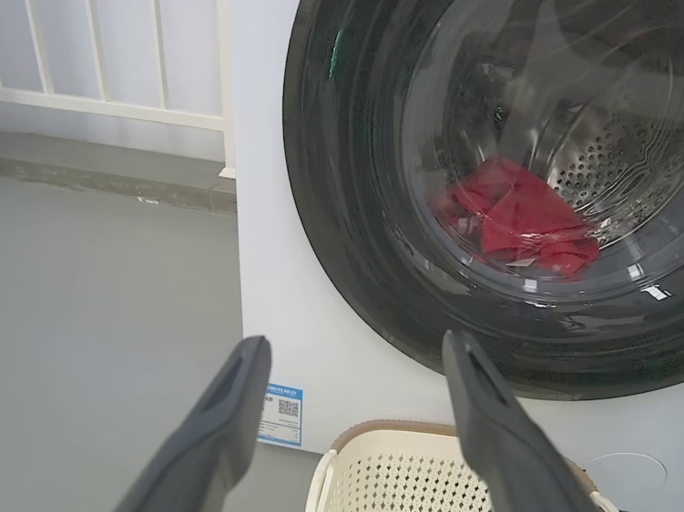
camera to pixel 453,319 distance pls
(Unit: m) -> 0.393 m.
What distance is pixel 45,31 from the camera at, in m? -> 1.070 m.
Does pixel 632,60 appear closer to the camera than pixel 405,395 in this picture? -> Yes.
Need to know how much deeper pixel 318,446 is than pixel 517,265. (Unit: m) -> 0.098 m.
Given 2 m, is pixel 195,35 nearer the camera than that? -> Yes.
